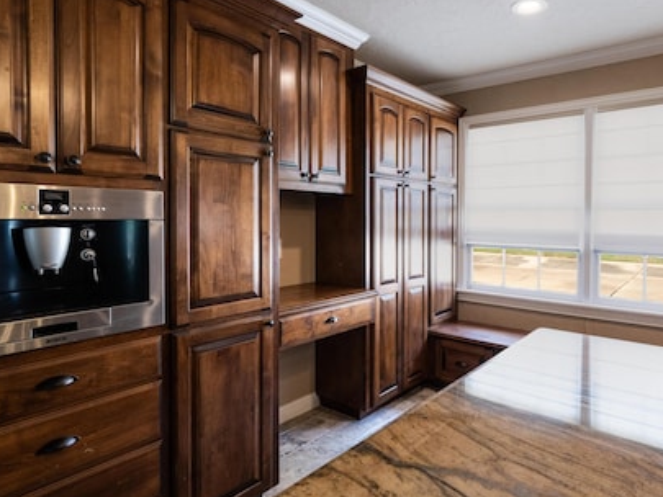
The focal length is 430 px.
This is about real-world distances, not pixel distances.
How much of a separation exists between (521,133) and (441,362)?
2.00 m

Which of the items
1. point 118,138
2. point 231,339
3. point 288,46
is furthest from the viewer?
point 288,46

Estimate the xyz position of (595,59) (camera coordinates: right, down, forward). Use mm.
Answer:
(1964, -1410, 2863)

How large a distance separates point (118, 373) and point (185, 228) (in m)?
0.57

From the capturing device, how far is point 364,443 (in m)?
0.87

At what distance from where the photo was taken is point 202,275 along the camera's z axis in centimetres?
192

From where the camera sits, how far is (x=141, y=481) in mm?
1794

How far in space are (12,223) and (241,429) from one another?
3.98 feet

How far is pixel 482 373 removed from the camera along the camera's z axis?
47.9 inches

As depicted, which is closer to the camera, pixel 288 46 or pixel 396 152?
pixel 288 46

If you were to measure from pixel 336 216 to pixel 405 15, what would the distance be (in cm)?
137

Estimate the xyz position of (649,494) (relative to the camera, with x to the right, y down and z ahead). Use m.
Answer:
(0.51, 0.40, 0.64)

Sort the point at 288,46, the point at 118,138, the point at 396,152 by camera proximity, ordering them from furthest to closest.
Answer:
the point at 396,152 > the point at 288,46 > the point at 118,138

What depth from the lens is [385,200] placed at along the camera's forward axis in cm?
299

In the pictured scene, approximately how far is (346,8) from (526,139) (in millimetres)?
1804

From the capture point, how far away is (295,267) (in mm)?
3155

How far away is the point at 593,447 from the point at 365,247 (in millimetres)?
2165

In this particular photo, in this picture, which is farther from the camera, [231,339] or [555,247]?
[555,247]

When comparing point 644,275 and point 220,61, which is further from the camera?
point 644,275

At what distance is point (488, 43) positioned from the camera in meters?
2.84

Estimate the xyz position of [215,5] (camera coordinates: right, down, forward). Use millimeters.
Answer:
(-474, -1033, 1875)

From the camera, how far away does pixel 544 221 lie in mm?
3264

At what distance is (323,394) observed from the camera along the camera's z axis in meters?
3.27
